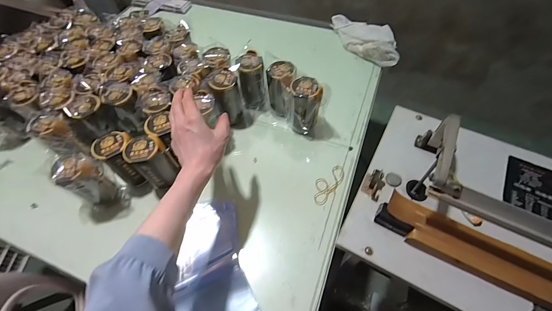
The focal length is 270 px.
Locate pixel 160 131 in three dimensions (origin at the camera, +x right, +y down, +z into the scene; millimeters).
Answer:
(-238, -50, 552)

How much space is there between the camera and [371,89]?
0.77 metres

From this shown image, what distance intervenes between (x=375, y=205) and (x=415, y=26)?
106.5 cm

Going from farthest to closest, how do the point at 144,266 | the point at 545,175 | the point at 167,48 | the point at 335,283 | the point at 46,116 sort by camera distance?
the point at 335,283
the point at 167,48
the point at 46,116
the point at 545,175
the point at 144,266

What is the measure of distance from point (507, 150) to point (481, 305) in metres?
0.26

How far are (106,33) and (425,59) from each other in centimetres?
126.6

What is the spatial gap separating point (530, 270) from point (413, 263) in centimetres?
13.3

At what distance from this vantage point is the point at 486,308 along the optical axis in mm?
342

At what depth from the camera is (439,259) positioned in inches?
14.73

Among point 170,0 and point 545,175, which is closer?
point 545,175

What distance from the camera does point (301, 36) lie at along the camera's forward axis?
33.84 inches

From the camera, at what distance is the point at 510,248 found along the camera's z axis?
35.3 centimetres

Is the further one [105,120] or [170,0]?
[170,0]

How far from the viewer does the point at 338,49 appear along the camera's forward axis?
2.804ft

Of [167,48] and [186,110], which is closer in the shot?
[186,110]

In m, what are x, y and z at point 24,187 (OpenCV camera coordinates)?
(-0.588, 0.075, 0.628)

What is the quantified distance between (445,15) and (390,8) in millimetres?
212

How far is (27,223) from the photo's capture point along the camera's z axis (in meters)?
0.59

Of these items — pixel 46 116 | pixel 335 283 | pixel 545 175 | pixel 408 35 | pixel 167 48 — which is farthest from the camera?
pixel 408 35

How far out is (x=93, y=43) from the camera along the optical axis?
70.0 centimetres

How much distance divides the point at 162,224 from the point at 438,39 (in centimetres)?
129.6

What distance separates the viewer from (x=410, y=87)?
138.8 centimetres

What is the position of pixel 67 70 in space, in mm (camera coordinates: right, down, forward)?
(-504, -205, 651)
